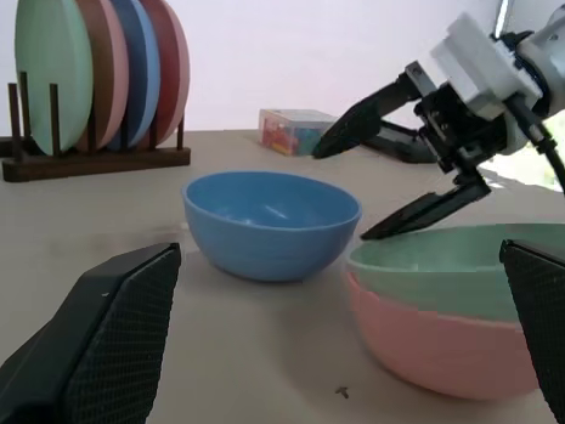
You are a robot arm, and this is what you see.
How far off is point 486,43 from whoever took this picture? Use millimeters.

About 254 mm

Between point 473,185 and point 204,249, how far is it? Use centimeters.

About 18.8 cm

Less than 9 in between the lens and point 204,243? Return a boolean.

False

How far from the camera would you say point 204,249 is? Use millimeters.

About 346 mm

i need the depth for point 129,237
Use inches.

About 15.9 in

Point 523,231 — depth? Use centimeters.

About 28.3 cm

